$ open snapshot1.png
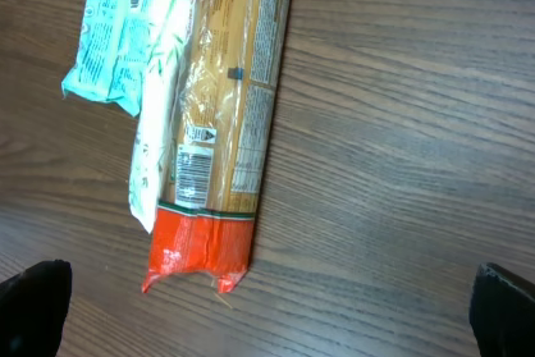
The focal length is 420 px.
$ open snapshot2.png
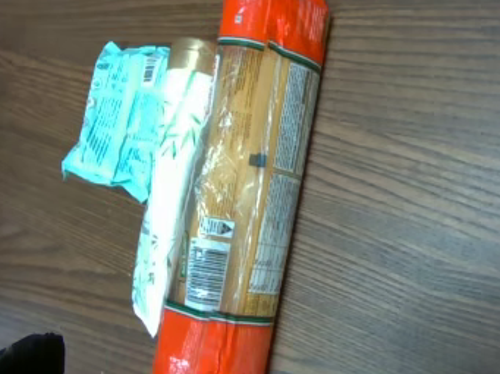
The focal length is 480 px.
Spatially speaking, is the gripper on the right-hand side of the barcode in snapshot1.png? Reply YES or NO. YES.
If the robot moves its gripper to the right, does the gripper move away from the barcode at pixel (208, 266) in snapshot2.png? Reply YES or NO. YES.
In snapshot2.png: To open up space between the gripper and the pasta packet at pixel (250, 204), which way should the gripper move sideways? Right.
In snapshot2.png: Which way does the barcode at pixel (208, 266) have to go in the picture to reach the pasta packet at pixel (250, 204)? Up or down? Up.
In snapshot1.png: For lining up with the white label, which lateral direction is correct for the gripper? Left.
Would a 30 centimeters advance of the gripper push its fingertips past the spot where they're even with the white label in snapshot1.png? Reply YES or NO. YES.
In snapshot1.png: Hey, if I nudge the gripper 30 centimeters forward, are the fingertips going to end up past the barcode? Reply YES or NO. YES.
